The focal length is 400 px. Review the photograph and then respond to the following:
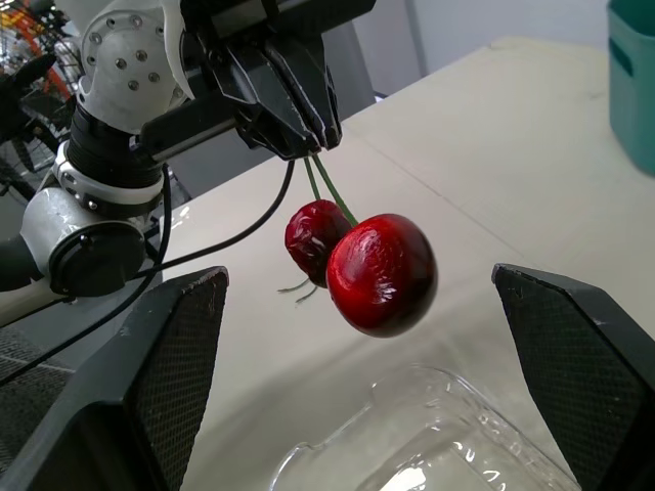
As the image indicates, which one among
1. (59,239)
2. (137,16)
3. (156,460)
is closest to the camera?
(156,460)

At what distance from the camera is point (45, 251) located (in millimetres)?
257

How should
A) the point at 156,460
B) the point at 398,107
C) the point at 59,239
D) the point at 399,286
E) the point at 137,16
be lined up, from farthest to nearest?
the point at 398,107 > the point at 59,239 > the point at 137,16 > the point at 399,286 > the point at 156,460

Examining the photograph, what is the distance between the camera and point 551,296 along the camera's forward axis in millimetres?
77

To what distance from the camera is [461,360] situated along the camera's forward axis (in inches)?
13.25

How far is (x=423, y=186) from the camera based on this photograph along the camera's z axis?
537 millimetres

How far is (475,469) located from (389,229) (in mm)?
261

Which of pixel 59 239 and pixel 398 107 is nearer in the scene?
pixel 59 239

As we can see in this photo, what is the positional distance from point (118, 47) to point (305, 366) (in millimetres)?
303

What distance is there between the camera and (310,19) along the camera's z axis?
0.139 metres

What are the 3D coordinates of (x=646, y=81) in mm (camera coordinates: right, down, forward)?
(293, -152, 361)

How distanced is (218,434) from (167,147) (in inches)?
12.20

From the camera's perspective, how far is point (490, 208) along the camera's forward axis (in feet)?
1.510

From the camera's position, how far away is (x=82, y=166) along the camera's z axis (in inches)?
9.74

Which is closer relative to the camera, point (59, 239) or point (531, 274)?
point (531, 274)

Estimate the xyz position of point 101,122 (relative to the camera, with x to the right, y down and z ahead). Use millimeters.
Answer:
(-132, -72, 229)

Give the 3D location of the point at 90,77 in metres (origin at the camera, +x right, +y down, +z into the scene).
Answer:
(-0.130, -0.093, 0.215)

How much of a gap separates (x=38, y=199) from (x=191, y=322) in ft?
0.855

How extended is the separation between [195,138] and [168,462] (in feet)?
0.372

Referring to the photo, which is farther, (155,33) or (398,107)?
(398,107)

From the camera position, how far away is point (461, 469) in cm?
28.0

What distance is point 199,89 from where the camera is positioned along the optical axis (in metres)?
0.148

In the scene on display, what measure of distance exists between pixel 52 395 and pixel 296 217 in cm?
83.1
